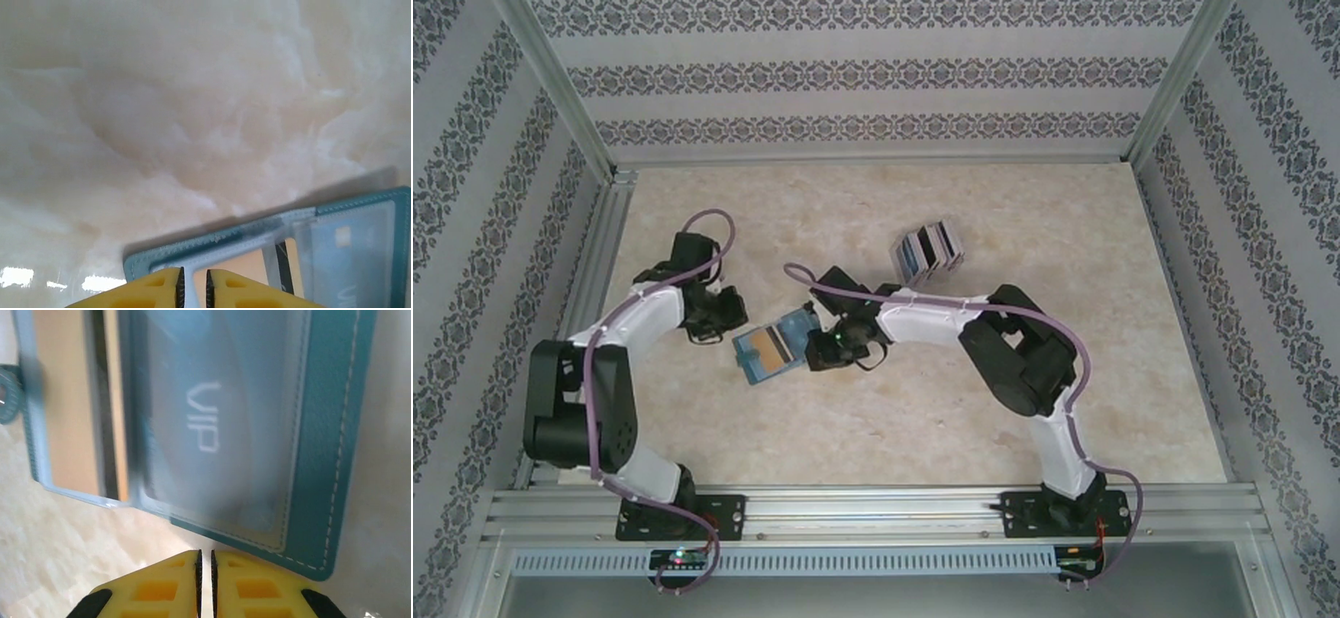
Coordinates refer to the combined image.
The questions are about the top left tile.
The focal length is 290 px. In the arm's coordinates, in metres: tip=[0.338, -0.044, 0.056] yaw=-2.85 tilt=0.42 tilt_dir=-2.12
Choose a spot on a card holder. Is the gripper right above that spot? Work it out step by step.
Card holder: at (151, 261)
Going straight down, the gripper lands at: (165, 234)
Error right in the image ≈ -0.008 m
Error up in the image ≈ -0.011 m
Image right, in the arm's axes = (cos(yaw), sin(yaw)) = (cos(-2.85), sin(-2.85)) = (-0.958, -0.287)
Image up, in the arm's axes = (-sin(yaw), cos(yaw)) = (0.287, -0.958)
Move = error right × image right + error up × image up = -0.008 × (-0.958, -0.287) + (-0.011) × (0.287, -0.958) = (0.005, 0.013) m
Goal = tip + move = (0.338, -0.044) + (0.005, 0.013) = (0.343, -0.031) m
Length of the move = √(0.005² + 0.013²) = 0.014 m
Lined up (within 0.02 m)? 0.014 < 0.02, so yes
